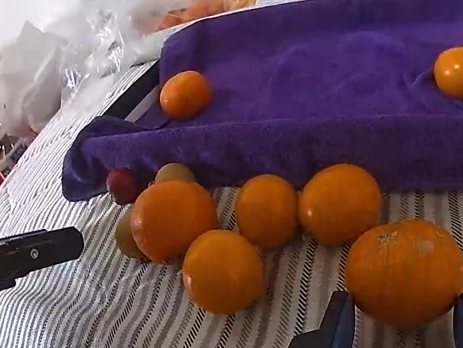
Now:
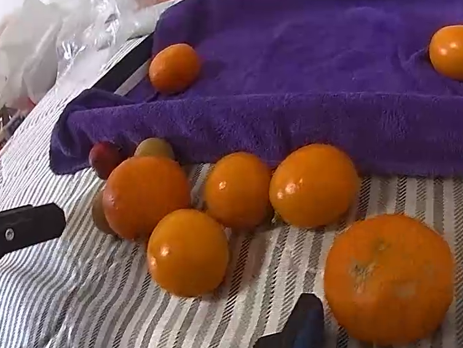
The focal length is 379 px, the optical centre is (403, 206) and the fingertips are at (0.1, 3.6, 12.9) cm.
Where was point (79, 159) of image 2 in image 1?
[94, 186]
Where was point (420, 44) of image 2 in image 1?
[424, 66]
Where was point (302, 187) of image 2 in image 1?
[329, 205]
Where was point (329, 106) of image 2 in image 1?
[352, 128]
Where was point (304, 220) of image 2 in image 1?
[332, 236]
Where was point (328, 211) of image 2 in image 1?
[354, 226]
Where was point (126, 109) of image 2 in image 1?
[144, 136]
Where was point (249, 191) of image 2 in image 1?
[278, 211]
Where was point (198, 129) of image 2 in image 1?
[220, 154]
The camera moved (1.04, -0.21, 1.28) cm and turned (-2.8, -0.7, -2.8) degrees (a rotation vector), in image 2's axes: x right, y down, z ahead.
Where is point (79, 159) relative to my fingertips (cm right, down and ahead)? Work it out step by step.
Same point in image 1: (94, 186)
Lens distortion: too large to triangulate
Depth by eye ≈ 19.2 cm
Right of the camera ≈ -22.8 cm
Down from the camera ≈ -3.3 cm
From the fingertips = (right, down, depth) - fingertips = (-22.8, -3.3, 19.2) - (0.1, 3.6, 12.9) = (-22.9, -6.9, 6.3) cm
Would the fingertips close on that exact spot? no
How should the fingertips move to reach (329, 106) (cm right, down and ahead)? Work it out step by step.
Same point in image 1: (352, 128)
Lens distortion: small
With the camera's turn undone = (352, 128) rotated by (2.8, 0.7, 2.8) degrees = (361, 106)
Shift in x = 361 - 329 = 32 px
Pixels from centre = 361 - 403 = -42 px
Depth = (focal length · move right - pixels from centre · move ahead) / shift = (379 · 1.04 - (-42) · 1.28) / 32 = (394.16 - (-53.76)) / 32 = 447.92 / 32 = 14.0 cm
Right of the camera = (x - centre x) · depth / focal length = (329 - 403) · 14.0 / 379 = -2.7 cm
Down from the camera = (y - centre y) · depth / focal length = (106 - 206) · 14.0 / 379 = -3.7 cm
From the fingertips = (right, down, depth) - fingertips = (-2.7, -3.7, 14.0) - (0.1, 3.6, 12.9) = (-2.8, -7.3, 1.1) cm
Would the fingertips close on that exact spot? no
